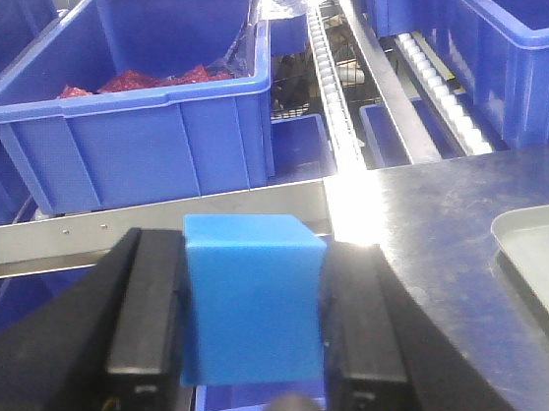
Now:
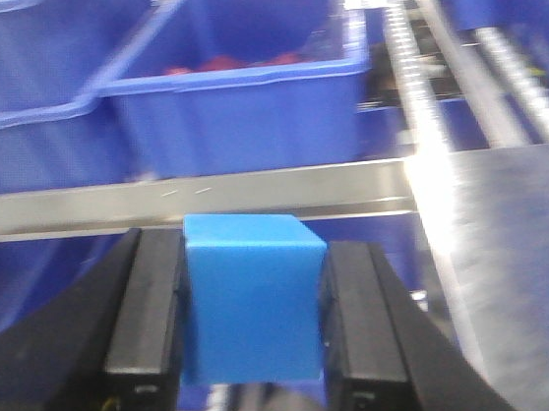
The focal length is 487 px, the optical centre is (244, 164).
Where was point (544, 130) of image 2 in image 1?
[460, 140]
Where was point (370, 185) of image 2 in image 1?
[287, 208]
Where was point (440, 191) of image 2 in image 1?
[357, 216]
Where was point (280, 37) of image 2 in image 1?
[194, 49]
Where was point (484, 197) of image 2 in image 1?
[403, 221]
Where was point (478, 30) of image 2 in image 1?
[395, 37]
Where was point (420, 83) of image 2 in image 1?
[337, 94]
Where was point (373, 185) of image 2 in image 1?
[291, 208]
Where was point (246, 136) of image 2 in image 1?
[150, 163]
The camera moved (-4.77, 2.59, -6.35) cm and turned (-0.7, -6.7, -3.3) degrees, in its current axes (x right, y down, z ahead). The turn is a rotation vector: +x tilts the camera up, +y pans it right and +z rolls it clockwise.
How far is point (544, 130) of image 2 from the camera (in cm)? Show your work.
Match in image 1: (460, 140)
Lens distortion: small
Corrected for the turn = (460, 140) rotated by (0.7, 6.7, 3.3) degrees = (534, 147)
Shift in y = 147 − 130 = 17 px
Pixels from centre = 147 − 164 = -17 px
Depth = (focal length × move down − pixels from centre × move ahead) ÷ shift = (487 × 2.59 − (-17) × (-6.35)) ÷ 17 = (1261.33 − 107.95) ÷ 17 = 1153.38 ÷ 17 = 67.8 cm
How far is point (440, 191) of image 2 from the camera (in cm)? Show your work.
Match in image 1: (357, 216)
Lens distortion: small
Corrected for the turn = (357, 216) rotated by (0.7, 6.7, 3.3) degrees = (416, 220)
Shift in y = 220 − 191 = 29 px
Pixels from centre = 220 − 164 = 56 px
Depth = (focal length × move down − pixels from centre × move ahead) ÷ shift = (487 × 2.59 − 56 × (-6.35)) ÷ 29 = (1261.33 − (-355.6)) ÷ 29 = 1616.93 ÷ 29 = 55.8 cm
